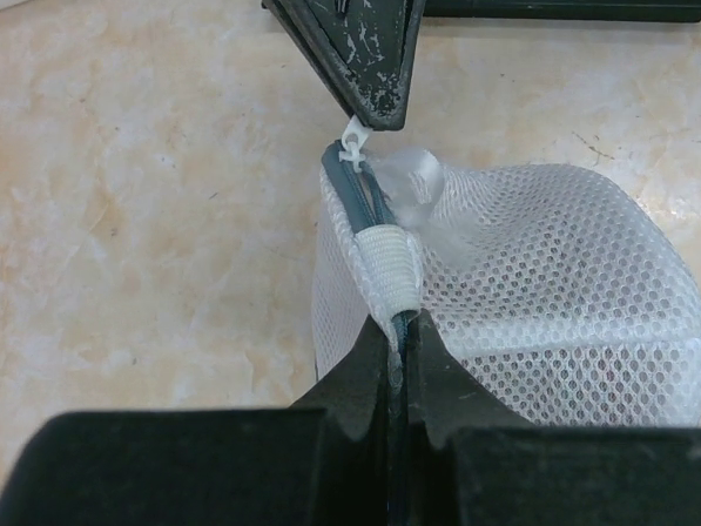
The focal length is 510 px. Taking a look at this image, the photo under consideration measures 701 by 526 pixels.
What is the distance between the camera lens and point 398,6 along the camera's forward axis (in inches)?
5.58

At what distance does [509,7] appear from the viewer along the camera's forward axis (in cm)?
33.4

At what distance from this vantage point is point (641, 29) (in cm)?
32.1

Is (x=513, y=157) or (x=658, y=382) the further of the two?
(x=513, y=157)

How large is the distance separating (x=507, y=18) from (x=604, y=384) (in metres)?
0.292

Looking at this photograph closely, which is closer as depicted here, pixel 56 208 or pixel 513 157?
pixel 513 157

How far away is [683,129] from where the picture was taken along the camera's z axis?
300mm

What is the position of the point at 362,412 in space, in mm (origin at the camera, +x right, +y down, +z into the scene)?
(2, 23, 77)

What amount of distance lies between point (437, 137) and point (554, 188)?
0.168 metres

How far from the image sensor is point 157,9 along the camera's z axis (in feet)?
1.453

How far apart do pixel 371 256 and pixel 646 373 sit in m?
0.097

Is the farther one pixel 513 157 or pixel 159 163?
pixel 159 163

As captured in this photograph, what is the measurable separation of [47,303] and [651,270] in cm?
41.1

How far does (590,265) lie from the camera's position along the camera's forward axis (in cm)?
16.3

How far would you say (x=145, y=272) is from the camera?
0.388m

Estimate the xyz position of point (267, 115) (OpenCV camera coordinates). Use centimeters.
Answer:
(-6.2, -11.1, 38.9)

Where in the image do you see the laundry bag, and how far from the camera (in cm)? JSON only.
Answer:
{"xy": [554, 292], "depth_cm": 16.0}

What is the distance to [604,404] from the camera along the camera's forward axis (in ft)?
0.506
